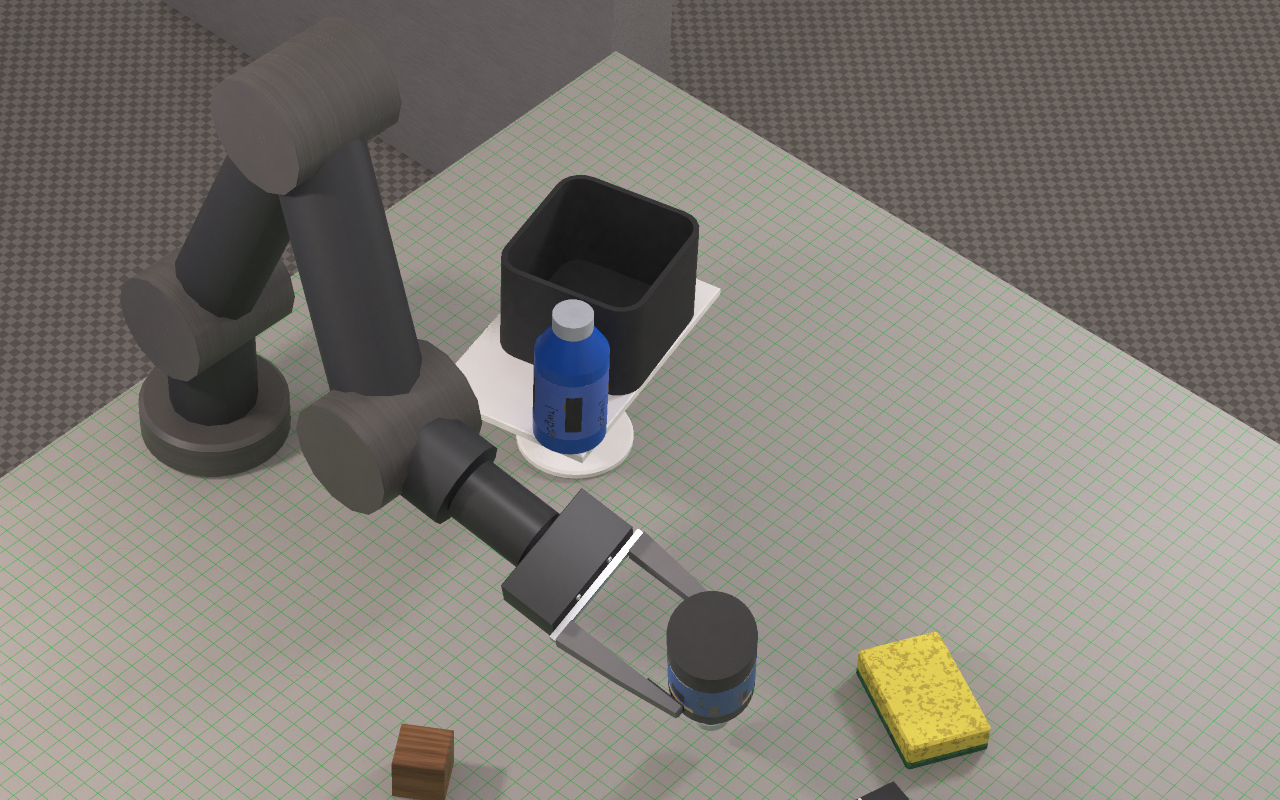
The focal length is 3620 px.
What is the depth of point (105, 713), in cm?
260.1
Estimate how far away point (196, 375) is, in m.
2.686
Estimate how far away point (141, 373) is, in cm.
390.1
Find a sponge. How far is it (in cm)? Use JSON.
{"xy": [922, 700], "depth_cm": 260.5}
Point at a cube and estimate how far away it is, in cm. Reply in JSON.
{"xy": [422, 762], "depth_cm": 253.1}
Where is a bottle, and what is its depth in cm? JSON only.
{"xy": [712, 657], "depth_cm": 236.7}
